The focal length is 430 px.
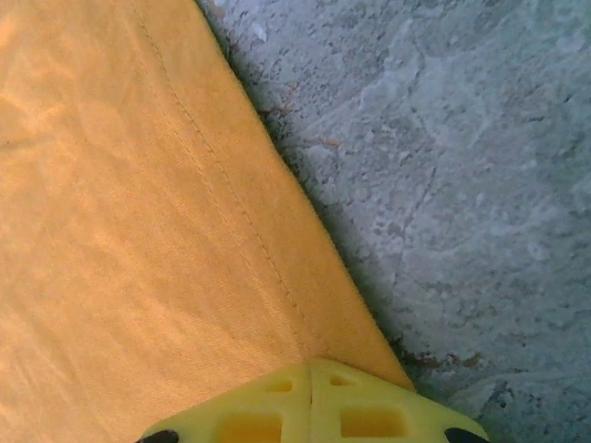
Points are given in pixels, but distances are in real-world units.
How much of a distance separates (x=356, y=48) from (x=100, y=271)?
4.19 inches

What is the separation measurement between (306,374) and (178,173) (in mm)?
59

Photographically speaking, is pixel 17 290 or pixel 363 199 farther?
pixel 17 290

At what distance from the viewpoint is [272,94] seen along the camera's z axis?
93mm

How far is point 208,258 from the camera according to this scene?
11.0 cm

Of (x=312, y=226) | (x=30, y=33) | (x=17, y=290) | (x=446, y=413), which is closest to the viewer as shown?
(x=446, y=413)

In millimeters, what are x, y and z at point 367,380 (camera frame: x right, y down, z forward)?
(14, 30, 80)

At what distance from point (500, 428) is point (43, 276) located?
0.15m

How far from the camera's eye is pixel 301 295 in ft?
0.31

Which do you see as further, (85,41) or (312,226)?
(85,41)

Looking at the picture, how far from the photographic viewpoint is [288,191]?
0.304 feet

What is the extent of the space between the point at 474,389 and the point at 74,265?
12.9 cm

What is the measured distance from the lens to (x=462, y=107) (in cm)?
7.2

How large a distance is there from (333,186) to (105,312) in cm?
9.5

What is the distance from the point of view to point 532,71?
2.56 inches

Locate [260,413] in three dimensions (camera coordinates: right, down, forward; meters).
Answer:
(-0.006, 0.032, 0.072)

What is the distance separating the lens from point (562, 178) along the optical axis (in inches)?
2.54

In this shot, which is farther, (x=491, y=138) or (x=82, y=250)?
(x=82, y=250)

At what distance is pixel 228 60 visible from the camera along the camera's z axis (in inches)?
3.92

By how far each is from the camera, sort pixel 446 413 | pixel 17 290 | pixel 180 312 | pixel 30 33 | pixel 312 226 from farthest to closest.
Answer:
pixel 17 290 > pixel 30 33 > pixel 180 312 > pixel 312 226 > pixel 446 413

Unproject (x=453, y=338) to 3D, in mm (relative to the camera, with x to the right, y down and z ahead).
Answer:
(29, 21, 77)

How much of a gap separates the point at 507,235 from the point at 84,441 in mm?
162

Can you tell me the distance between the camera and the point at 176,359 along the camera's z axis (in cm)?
12.3
